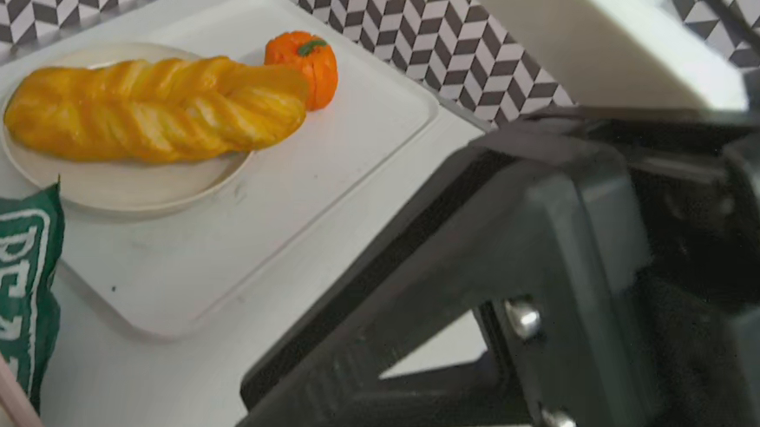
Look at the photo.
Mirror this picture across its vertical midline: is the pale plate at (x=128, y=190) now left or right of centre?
right
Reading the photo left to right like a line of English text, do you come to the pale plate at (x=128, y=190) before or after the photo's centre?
before
